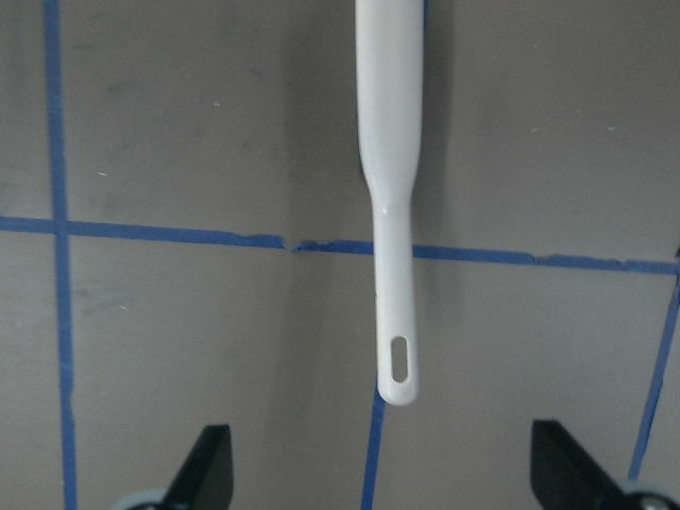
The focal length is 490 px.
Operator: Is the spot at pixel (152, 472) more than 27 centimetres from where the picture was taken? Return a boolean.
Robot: true
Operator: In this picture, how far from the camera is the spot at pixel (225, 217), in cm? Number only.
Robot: 35.0
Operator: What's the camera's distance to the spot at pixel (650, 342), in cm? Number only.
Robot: 40.7
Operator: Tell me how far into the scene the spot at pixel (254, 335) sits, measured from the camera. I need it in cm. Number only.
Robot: 37.2
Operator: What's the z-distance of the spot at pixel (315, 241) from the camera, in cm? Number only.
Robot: 36.0
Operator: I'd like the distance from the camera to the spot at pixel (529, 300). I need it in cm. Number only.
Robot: 38.7
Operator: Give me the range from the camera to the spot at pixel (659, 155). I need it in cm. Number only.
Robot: 37.1
